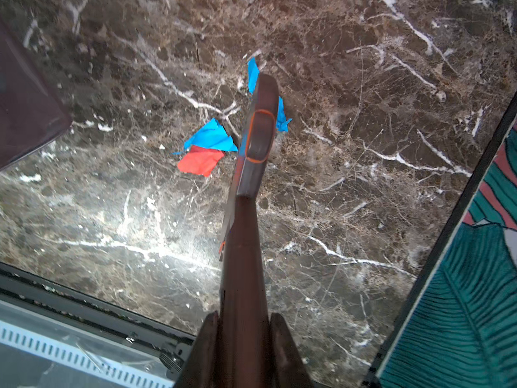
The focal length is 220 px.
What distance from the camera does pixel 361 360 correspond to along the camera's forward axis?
1.290 feet

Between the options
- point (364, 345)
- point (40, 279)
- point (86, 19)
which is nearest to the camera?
point (86, 19)

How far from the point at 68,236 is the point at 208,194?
228 millimetres

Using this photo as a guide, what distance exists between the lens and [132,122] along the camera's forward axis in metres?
0.310

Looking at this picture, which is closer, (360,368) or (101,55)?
(101,55)

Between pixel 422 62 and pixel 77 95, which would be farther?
pixel 422 62

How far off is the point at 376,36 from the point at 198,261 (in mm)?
411

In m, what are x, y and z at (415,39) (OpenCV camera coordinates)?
(0.223, -0.208, 0.342)

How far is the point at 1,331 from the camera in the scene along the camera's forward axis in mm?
317

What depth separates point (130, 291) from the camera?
1.105ft

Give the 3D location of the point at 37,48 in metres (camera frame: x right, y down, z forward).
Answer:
(-0.308, -0.189, 0.285)

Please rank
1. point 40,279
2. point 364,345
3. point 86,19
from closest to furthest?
1. point 86,19
2. point 40,279
3. point 364,345

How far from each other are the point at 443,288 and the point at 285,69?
44.8 cm

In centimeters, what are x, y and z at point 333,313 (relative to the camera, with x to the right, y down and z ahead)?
(12.7, 19.3, 37.8)

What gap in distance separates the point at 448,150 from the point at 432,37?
156mm

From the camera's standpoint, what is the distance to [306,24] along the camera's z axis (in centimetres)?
32.2

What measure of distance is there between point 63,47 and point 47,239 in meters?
0.266

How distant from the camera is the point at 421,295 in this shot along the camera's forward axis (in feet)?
1.434

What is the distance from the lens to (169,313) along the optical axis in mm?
348

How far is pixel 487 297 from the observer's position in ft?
1.162

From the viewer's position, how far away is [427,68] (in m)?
0.348

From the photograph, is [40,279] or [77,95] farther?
[40,279]

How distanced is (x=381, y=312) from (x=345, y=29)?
0.424 m
